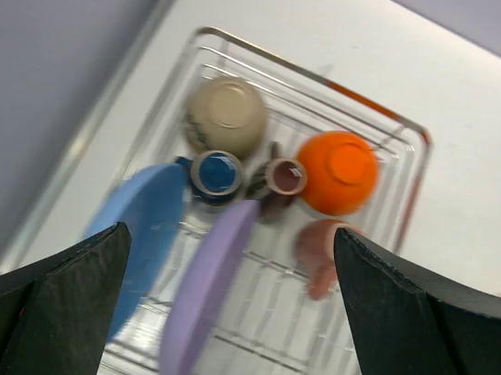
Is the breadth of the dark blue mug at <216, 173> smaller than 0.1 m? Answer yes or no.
Yes
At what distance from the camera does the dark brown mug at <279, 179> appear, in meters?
It's 0.390 m away.
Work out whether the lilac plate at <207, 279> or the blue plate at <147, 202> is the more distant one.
It would be the blue plate.
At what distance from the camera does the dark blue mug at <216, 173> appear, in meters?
I'd say 0.389 m.
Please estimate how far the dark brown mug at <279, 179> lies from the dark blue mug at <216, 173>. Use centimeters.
It comes to 6.9 cm.
